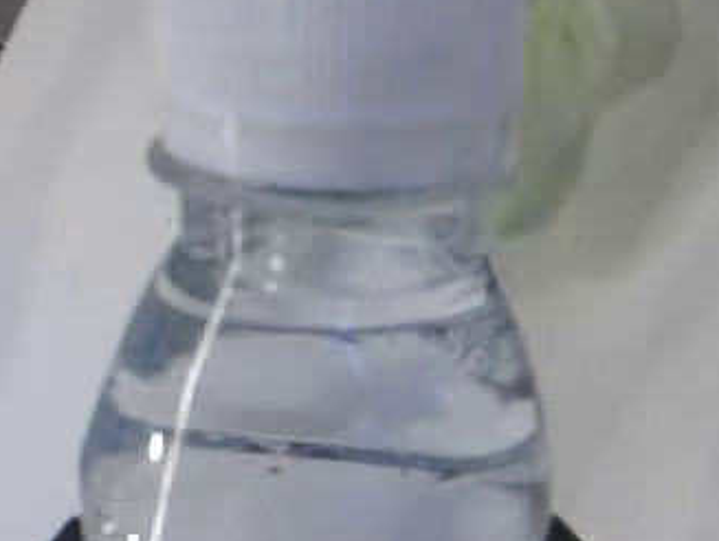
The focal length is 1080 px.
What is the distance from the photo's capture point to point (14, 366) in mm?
659

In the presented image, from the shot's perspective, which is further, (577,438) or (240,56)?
(577,438)

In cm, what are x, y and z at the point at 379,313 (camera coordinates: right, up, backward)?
(0.2, -0.4, -9.3)

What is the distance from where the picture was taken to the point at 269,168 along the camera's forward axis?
0.087 metres

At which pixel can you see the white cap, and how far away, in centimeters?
(339, 16), 8.4 centimeters

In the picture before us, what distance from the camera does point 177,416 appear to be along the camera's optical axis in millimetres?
92

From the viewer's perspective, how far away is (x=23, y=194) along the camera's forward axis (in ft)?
2.360

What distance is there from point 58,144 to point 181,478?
25.63 inches

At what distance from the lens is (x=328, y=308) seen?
92mm

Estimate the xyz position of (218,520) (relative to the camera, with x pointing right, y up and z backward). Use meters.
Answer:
(-0.012, -0.021, -0.091)

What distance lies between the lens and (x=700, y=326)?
1.178 ft

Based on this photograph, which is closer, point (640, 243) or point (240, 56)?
point (240, 56)

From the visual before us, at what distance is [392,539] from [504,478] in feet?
0.038

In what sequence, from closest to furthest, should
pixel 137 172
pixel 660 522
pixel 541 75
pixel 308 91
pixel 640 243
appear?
pixel 308 91, pixel 660 522, pixel 640 243, pixel 541 75, pixel 137 172

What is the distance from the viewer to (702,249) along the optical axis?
0.368 metres

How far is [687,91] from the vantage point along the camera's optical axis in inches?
15.45

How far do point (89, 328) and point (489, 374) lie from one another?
545 millimetres
